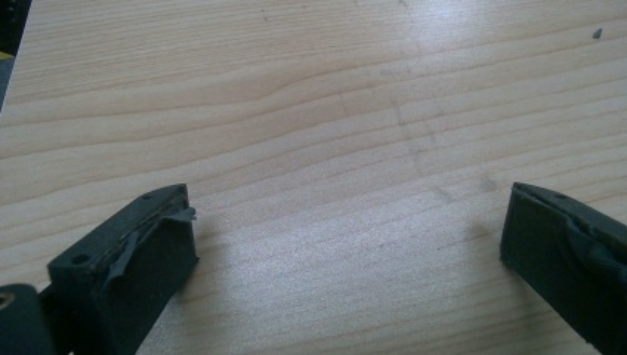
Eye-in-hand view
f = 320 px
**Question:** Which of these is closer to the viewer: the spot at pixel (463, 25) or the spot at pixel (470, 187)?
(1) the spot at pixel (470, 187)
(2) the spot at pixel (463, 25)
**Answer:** 1

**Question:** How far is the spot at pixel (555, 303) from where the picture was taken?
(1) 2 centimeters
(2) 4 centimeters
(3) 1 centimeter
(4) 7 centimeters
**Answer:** 4

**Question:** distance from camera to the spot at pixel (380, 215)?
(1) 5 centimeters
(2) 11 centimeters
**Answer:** 2

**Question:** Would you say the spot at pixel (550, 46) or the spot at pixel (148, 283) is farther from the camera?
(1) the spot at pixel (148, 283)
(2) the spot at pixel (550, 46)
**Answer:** 2

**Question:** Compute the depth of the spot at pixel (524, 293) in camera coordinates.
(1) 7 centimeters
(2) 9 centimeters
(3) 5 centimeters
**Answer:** 2

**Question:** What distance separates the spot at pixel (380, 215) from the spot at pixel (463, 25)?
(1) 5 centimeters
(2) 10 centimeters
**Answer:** 2

